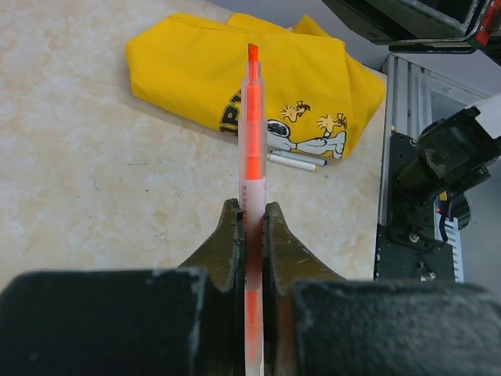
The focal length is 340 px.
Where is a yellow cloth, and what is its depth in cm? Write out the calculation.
Position in the image: (187, 61)
Edges: (140, 36), (377, 107)
Size in pixels = sqrt((377 - 140)**2 + (107 - 36)**2) = 247 px
Physical size ~ 38.1 cm
Depth = focal length * physical size / size in pixels = 340 * 38.1 / 247 = 52.4 cm
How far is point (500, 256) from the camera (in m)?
0.505
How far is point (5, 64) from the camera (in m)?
0.455
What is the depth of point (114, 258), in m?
0.367
